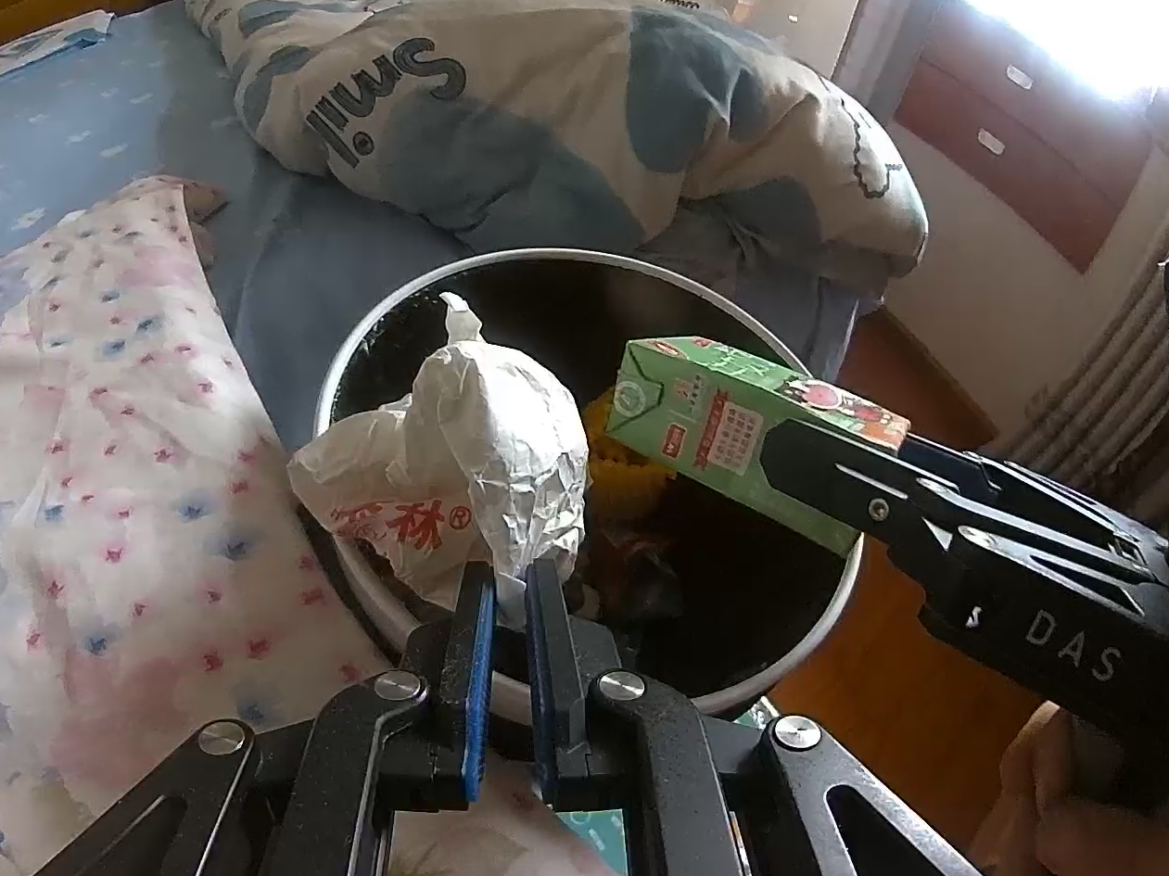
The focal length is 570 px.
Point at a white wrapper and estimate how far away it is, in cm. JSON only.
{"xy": [465, 469], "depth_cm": 11.6}
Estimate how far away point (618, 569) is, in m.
0.29
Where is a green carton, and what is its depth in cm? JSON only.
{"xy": [697, 406], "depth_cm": 14.7}
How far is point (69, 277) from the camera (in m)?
0.25
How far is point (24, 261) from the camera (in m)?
0.26
